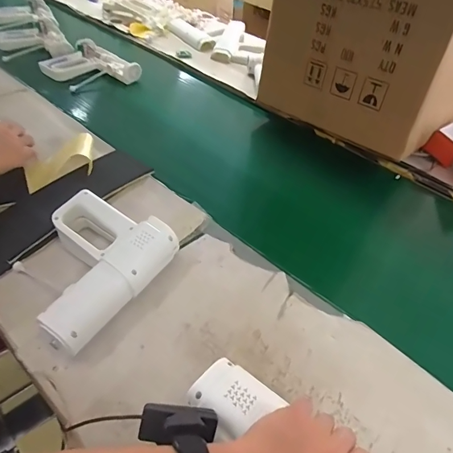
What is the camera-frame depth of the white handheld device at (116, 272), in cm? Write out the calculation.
Opposite edges: (168, 226), (52, 343)
Physical size across the line of sight ~ 23.4 cm
Size in pixels = sqrt((168 - 52)**2 + (343 - 226)**2) = 165 px
Focal length ~ 390 px
Distance from the camera = focal length * physical size / size in pixels = 390 * 23.4 / 165 = 55.3 cm
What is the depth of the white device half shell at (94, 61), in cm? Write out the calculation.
Opposite edges: (44, 74), (135, 62)
Physical size across the line of sight ~ 25.6 cm
Size in pixels = sqrt((135 - 44)**2 + (74 - 62)**2) = 92 px
Distance from the camera = focal length * physical size / size in pixels = 390 * 25.6 / 92 = 108.5 cm
